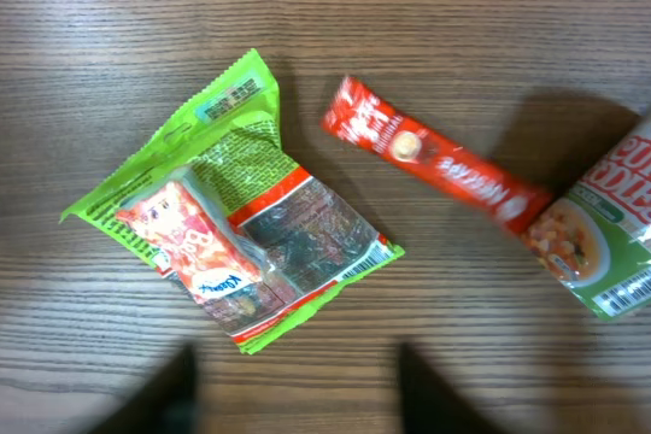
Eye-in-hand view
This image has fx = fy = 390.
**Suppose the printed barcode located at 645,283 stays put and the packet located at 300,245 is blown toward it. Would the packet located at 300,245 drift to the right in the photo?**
yes

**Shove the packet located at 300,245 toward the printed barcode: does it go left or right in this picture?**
right

